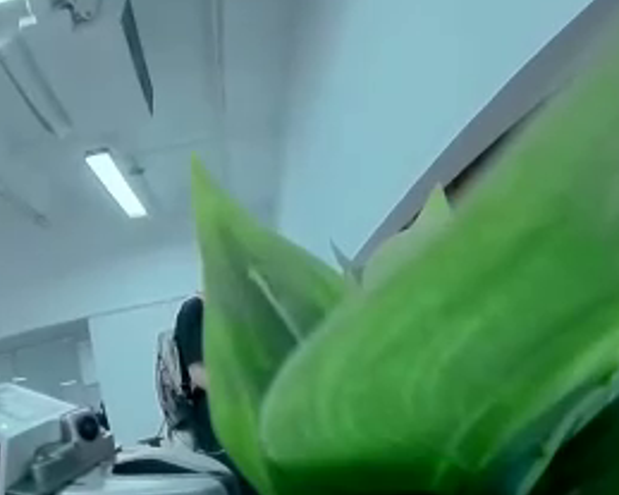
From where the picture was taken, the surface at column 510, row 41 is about 0.506 meters away.
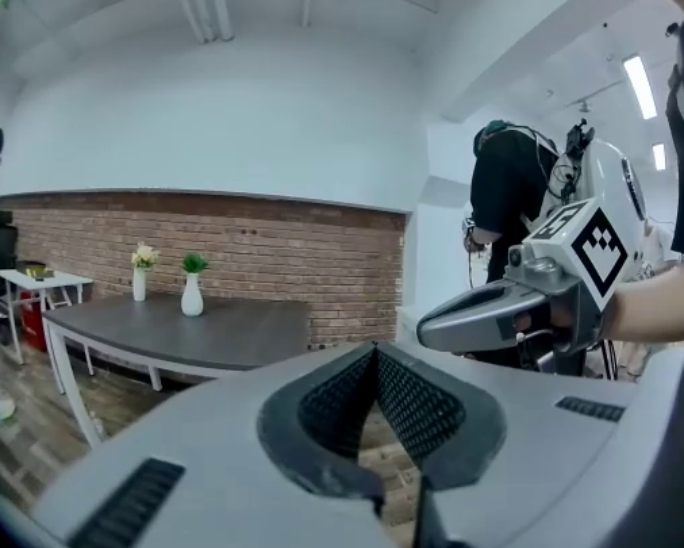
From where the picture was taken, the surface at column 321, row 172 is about 1.232 meters away.
